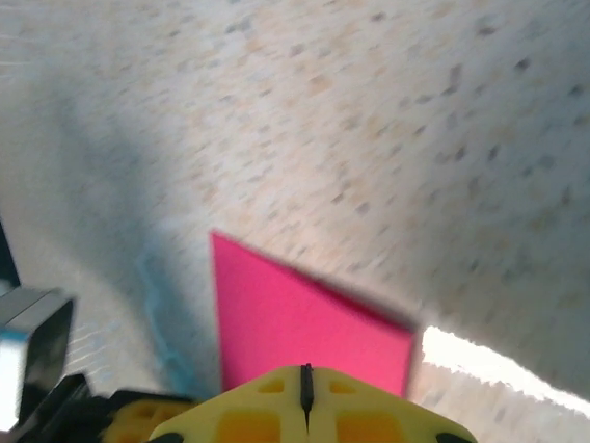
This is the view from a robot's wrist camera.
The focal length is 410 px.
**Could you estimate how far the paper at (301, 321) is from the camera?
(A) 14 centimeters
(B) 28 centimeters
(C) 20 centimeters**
A

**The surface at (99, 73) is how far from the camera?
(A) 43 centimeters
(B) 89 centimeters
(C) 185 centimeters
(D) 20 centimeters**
D

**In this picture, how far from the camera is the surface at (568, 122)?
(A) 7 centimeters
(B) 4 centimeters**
A

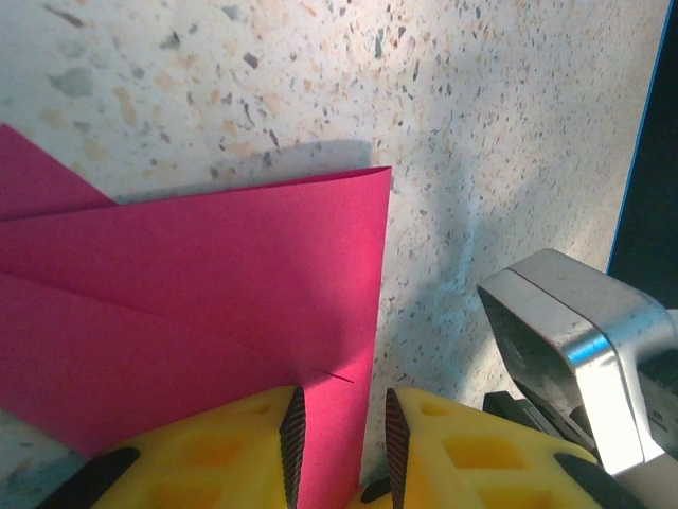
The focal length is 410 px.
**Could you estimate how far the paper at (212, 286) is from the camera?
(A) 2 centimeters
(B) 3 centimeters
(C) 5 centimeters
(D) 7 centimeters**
D

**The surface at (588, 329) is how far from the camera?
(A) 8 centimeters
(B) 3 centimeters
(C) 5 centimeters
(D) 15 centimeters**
A

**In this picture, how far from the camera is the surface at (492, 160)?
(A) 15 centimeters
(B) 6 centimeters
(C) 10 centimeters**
A

